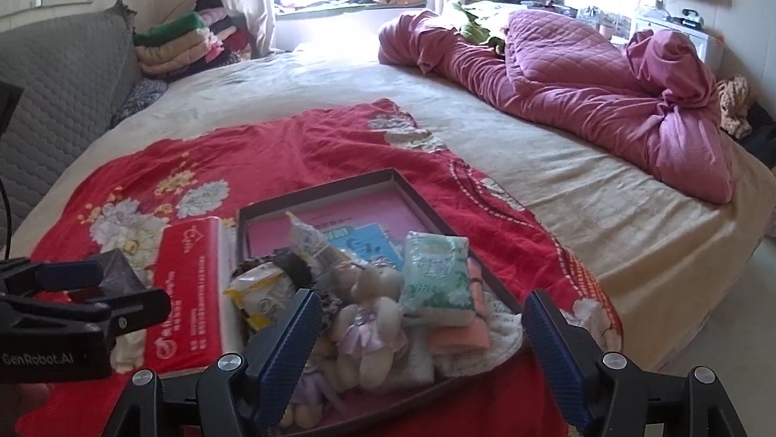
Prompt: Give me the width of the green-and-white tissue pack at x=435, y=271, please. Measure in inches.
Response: 1.9 in

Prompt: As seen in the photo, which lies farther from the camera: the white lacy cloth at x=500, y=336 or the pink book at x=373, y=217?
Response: the pink book

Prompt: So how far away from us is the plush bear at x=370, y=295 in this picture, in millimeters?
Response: 253 mm

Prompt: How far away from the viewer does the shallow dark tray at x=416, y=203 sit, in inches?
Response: 16.8 in

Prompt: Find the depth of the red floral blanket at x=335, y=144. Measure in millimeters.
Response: 573 mm

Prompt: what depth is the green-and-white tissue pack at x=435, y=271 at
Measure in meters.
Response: 0.235 m

